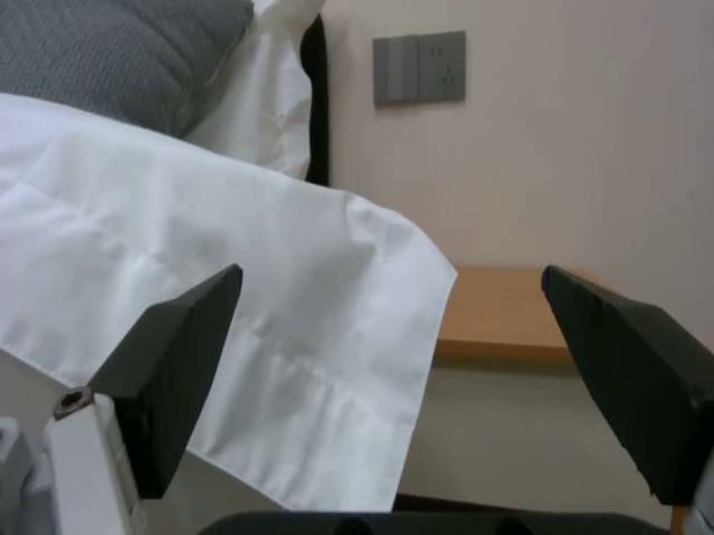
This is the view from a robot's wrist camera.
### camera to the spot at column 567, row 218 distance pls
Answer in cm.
Its depth is about 67.3 cm.

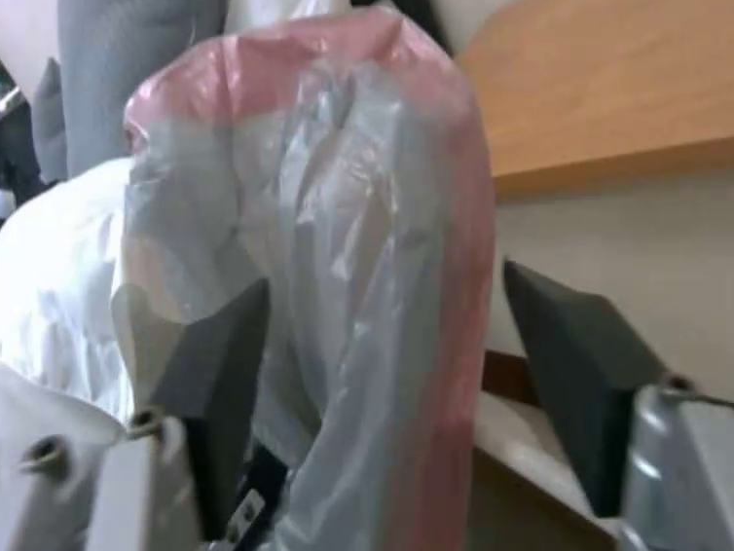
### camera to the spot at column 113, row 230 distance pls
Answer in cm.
Its depth is about 32.9 cm.

